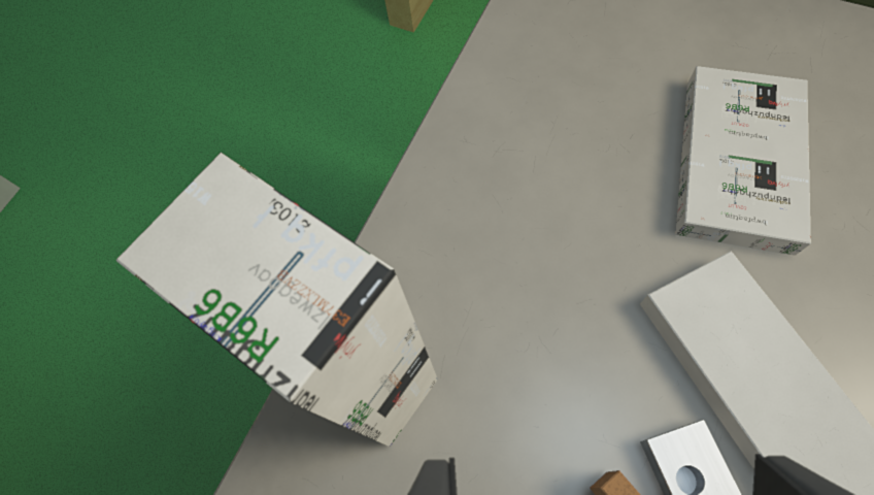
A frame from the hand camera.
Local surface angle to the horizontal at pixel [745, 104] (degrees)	0°
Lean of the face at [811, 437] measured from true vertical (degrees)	90°
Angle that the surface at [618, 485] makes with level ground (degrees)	0°
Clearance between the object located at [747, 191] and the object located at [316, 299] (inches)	8.1 inches
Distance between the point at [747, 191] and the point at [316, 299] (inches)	13.5 inches
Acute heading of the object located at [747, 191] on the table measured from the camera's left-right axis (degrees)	77°
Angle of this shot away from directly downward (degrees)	24°
